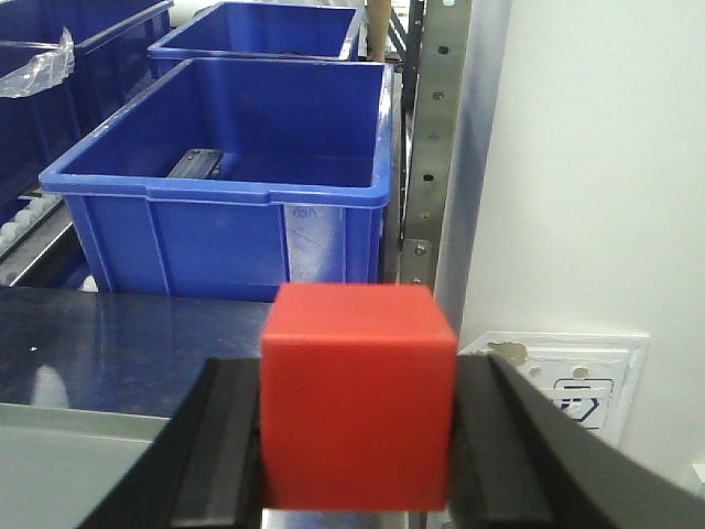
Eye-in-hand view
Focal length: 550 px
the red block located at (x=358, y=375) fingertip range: 33 mm
